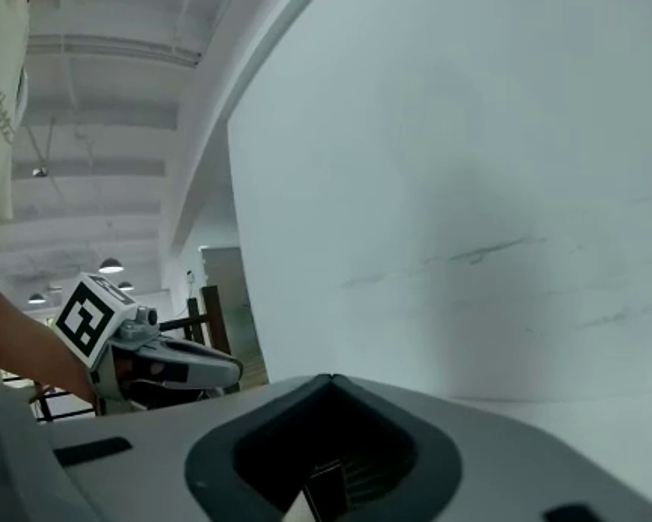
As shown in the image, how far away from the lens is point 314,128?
63.1 cm

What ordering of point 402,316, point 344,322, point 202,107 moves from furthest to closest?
point 202,107 > point 344,322 > point 402,316

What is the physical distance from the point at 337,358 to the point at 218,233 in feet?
14.65

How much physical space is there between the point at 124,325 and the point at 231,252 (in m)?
4.77

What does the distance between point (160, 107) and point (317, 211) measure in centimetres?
334.5

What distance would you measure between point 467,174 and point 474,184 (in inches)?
0.93

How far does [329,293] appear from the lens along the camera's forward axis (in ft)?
2.10

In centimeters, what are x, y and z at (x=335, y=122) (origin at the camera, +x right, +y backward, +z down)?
(2.6, -56.8, -37.4)

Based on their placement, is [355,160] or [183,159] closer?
[355,160]

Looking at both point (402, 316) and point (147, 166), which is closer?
point (402, 316)

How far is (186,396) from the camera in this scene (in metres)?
0.20

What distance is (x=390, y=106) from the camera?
1.465ft

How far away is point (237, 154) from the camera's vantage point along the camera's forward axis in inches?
42.02

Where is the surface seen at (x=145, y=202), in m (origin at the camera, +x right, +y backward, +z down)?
(-3.953, -4.206, -1.311)

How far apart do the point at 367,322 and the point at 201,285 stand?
170.11 inches

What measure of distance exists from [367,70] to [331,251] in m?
0.48

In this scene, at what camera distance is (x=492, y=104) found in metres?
0.30

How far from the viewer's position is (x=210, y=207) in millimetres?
4259

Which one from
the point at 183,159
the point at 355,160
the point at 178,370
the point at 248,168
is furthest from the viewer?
the point at 183,159

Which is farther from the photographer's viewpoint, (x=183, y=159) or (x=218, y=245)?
(x=218, y=245)

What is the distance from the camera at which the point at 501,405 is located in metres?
0.30

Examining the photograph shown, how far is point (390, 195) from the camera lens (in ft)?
1.55

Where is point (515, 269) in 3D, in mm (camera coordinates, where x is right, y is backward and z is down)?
(303, -304, 11)
